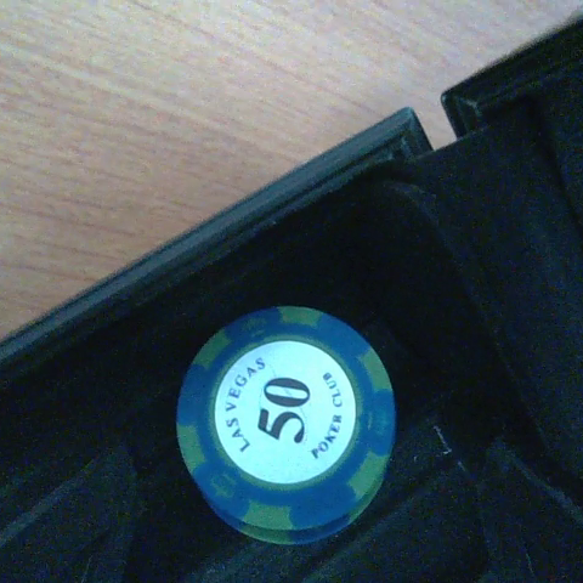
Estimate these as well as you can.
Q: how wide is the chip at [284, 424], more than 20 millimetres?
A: yes
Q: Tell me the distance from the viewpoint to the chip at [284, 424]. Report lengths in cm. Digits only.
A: 8.7
